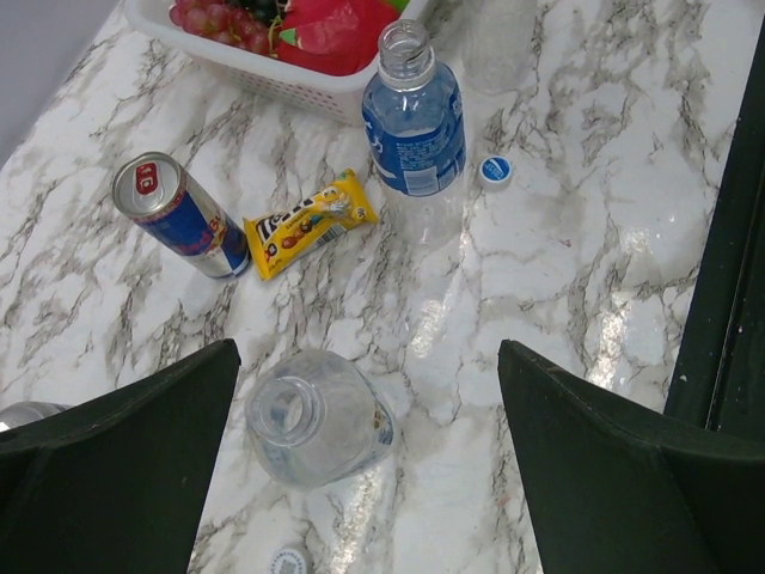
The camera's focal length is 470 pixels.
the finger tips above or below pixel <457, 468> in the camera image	above
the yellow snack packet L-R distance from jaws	left 0.087 metres
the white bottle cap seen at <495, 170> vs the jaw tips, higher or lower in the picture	higher
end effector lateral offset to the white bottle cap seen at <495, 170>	right 0.106 metres
